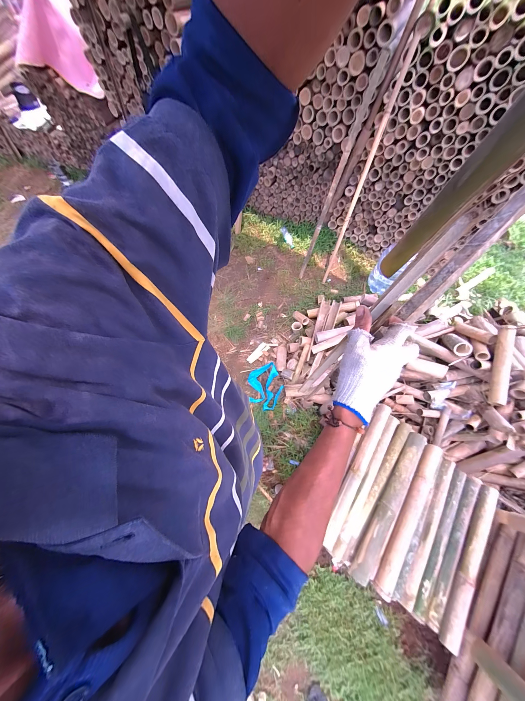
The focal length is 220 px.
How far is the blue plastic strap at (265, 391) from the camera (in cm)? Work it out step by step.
Edges: (270, 362), (270, 411)
Physical size ≈ 33.0 cm
Apparent size = 411 - 362 = 49 px
Depth = focal length × physical size / apparent size = 220 × 33.0 / 49 = 148.2 cm
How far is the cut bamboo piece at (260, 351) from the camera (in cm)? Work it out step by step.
Edges: (246, 361), (275, 341)
Physical size ≈ 26.4 cm
Apparent size = √((275 - 246)² + (361 - 341)²) = 35 px
Depth = focal length × physical size / apparent size = 220 × 26.4 / 35 = 165.9 cm
